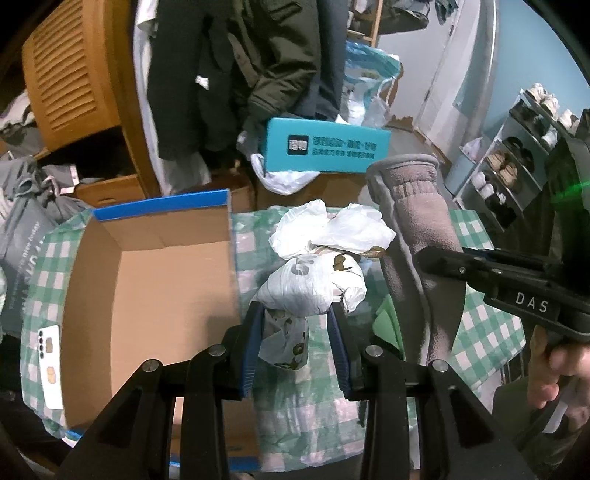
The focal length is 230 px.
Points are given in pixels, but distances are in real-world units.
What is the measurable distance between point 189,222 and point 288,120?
333mm

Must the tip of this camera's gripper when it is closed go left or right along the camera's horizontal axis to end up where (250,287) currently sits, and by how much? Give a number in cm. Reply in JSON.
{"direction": "left", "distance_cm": 6.3}

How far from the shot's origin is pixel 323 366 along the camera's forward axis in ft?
0.883

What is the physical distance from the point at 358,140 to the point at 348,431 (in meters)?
0.616

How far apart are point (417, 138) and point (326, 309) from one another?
204.9 cm

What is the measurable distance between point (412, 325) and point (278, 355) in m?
0.111

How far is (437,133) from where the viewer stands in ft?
4.558

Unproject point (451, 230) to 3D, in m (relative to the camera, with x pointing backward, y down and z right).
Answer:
(-0.137, -0.014, 0.117)

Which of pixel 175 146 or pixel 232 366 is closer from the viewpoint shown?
pixel 232 366

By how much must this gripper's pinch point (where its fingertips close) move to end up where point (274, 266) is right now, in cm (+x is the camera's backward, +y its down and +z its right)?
(-20.1, -0.8, -2.8)

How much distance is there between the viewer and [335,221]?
142 millimetres

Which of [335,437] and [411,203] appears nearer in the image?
[411,203]

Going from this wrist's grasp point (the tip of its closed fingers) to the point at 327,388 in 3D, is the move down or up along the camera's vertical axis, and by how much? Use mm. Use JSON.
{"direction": "down", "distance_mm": 147}

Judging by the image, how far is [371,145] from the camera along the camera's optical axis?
54.8 centimetres

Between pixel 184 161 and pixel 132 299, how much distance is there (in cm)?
55.9

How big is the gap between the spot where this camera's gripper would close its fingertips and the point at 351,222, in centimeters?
6.4

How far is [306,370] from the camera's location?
25.9 cm

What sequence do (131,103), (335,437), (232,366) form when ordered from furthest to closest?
1. (131,103)
2. (335,437)
3. (232,366)

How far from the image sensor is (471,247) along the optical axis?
1.427 ft

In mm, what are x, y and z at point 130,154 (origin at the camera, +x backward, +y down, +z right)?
(-557, -312, -539)

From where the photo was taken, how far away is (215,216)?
305 mm

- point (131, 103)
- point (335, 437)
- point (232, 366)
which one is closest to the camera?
point (232, 366)

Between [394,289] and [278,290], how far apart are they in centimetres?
11.6

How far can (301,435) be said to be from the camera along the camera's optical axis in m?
0.210

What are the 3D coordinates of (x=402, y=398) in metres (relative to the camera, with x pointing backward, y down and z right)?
(-0.051, 0.045, 0.032)

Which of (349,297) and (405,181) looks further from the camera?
(405,181)

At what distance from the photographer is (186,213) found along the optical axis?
28.5 cm
